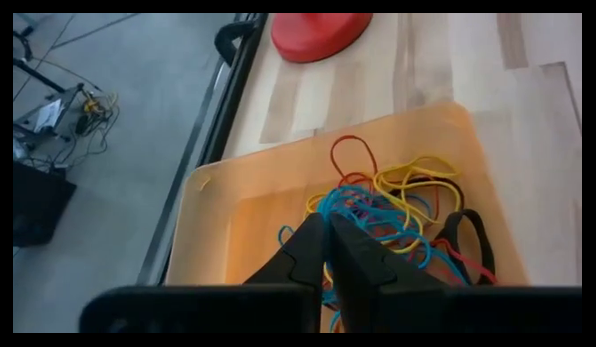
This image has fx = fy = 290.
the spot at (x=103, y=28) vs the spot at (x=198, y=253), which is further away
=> the spot at (x=103, y=28)
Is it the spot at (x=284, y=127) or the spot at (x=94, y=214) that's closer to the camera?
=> the spot at (x=284, y=127)
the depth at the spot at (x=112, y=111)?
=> 2373 millimeters
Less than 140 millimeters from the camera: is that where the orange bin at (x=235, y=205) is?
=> no
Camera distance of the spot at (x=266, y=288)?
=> 35 millimeters
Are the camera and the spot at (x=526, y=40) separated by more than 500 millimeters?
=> no
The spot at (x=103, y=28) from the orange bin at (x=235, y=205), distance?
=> 4079 millimeters
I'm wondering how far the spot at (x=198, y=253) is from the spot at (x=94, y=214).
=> 2013 millimeters
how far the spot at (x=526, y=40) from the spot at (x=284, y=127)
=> 259 millimeters
